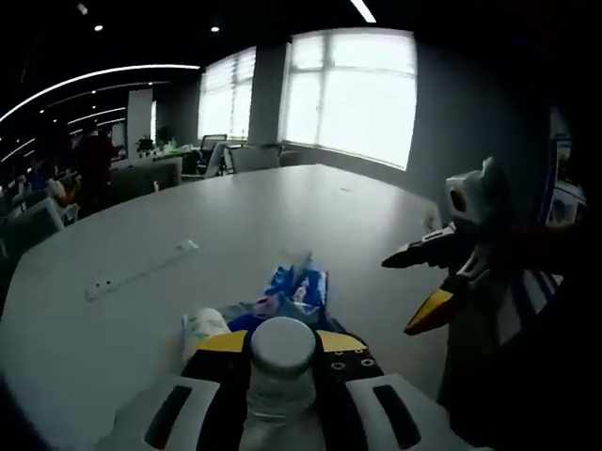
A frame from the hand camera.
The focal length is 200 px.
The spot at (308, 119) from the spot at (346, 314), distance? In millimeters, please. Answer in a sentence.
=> Measured in 3D, the distance from the spot at (308, 119) to the spot at (346, 314) is 2736 mm.
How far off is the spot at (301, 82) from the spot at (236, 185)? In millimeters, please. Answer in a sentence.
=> The real-world distance between the spot at (236, 185) and the spot at (301, 82) is approximately 2286 mm.
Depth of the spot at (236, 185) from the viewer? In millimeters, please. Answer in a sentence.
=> The spot at (236, 185) lies at roughly 1039 mm from the camera.
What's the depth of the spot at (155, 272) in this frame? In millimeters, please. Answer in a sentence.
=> From where the picture was taken, the spot at (155, 272) is about 385 mm away.
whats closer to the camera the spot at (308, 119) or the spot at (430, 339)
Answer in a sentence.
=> Of the two, the spot at (308, 119) and the spot at (430, 339), the one nearest the camera is the spot at (430, 339).
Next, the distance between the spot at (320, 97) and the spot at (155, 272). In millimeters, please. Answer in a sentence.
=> The distance of the spot at (320, 97) from the spot at (155, 272) is about 2712 mm.
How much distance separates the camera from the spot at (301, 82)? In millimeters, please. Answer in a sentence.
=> Along the camera's viewing axis, the spot at (301, 82) is 2212 mm out.
